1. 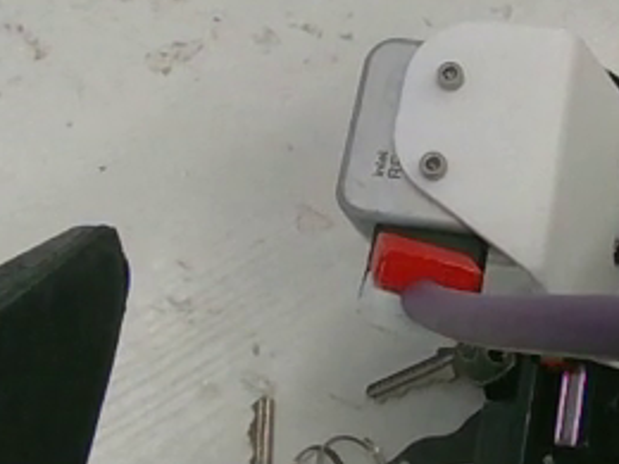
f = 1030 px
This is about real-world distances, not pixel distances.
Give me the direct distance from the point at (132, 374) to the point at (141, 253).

~41 mm

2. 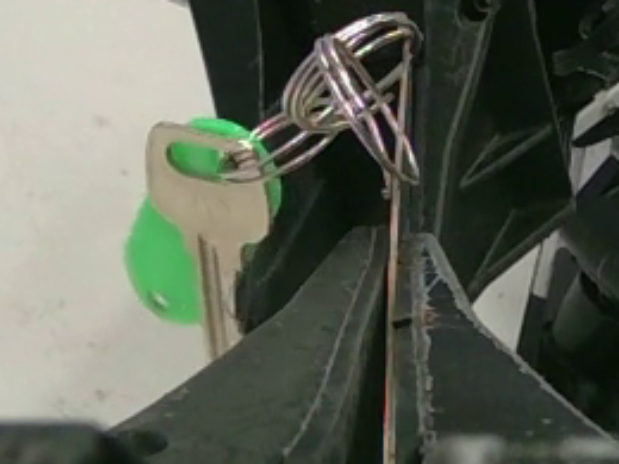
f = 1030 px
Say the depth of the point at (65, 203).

~663 mm

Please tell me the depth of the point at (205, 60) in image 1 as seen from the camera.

~382 mm

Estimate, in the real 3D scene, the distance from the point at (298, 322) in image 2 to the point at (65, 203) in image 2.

~575 mm

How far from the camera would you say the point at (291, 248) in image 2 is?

~247 mm

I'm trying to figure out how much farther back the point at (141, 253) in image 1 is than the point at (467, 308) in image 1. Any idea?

~203 mm

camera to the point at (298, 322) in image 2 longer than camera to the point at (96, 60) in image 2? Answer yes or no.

no

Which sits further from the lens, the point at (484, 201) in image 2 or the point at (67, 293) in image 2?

the point at (67, 293) in image 2

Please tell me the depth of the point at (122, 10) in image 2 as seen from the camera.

~845 mm

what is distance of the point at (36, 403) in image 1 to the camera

~123 mm

